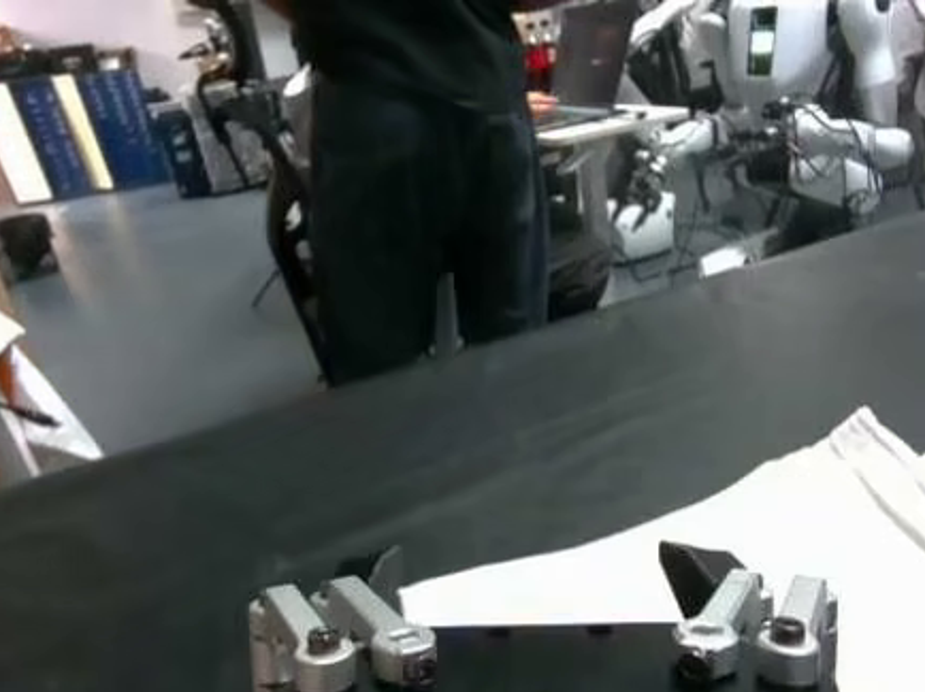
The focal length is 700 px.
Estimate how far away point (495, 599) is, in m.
0.34
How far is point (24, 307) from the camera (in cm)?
374.1
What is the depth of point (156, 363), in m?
2.82
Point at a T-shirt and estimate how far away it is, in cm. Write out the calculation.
Location: (423, 47)
Edge pixels: (307, 55), (523, 55)
Size in the image = 523 - 307 = 216 px
Real size: about 31.3 cm
Distance from the camera = focal length * real size / size in the image = 700 * 31.3 / 216 = 101.4 cm
